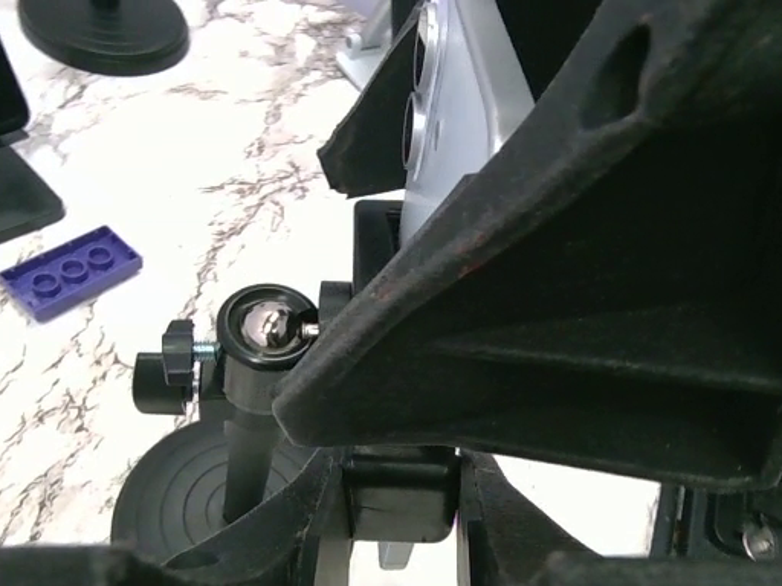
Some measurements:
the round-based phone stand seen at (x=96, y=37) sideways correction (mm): left 234
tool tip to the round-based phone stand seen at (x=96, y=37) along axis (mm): 373
